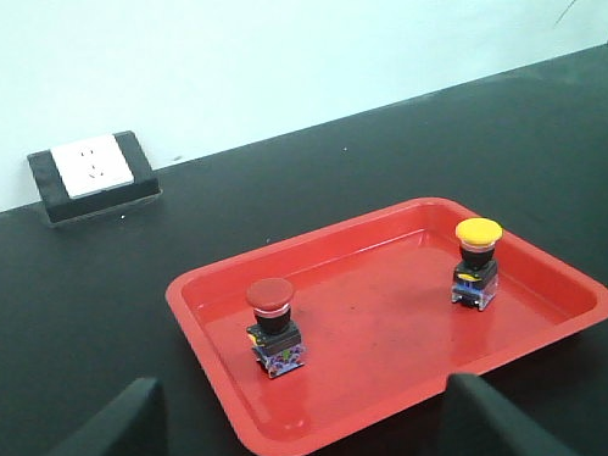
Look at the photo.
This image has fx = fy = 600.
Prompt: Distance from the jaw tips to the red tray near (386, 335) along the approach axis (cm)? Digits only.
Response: 36.6

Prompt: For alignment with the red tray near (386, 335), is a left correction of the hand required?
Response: Nope.

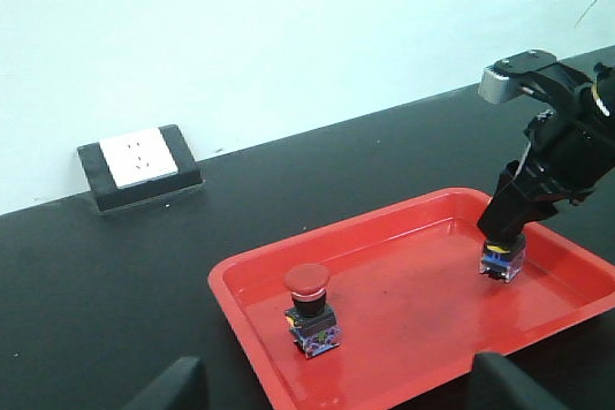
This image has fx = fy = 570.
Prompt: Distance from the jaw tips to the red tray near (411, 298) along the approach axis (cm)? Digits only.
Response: 39.4

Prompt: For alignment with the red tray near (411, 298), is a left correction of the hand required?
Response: Nope.

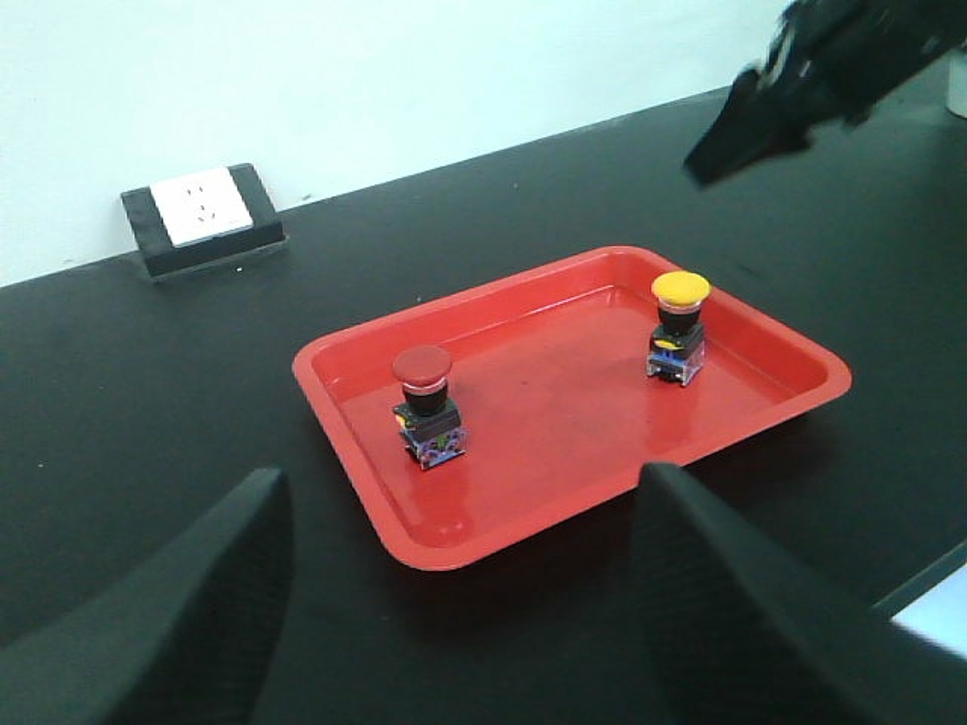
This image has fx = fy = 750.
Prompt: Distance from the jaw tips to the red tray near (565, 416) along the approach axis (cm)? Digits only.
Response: 36.6

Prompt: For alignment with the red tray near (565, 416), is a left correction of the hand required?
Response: Nope.

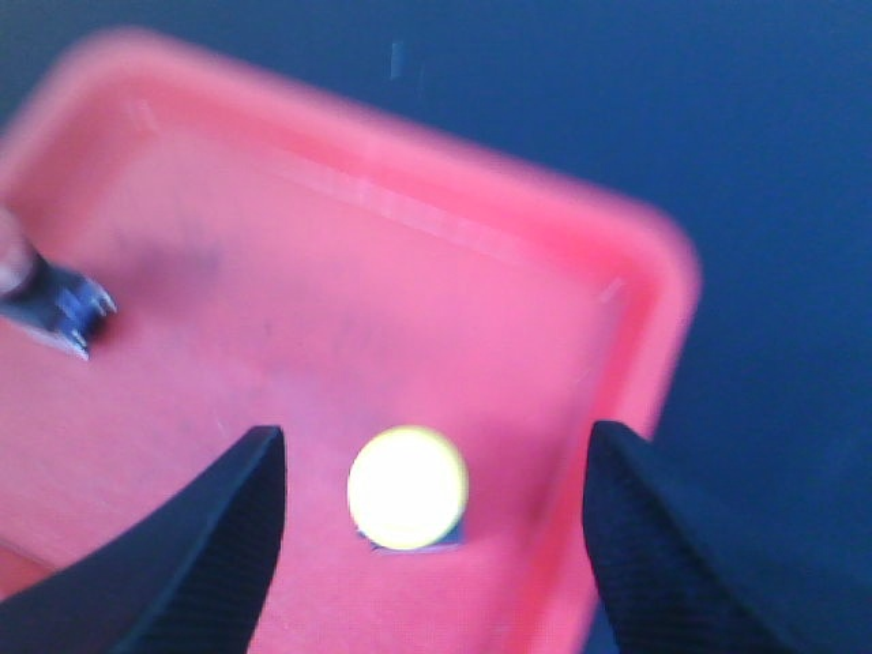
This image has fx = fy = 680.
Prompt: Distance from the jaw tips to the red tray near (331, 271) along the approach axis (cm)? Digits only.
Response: 22.2

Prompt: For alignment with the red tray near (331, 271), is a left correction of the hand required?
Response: Yep.

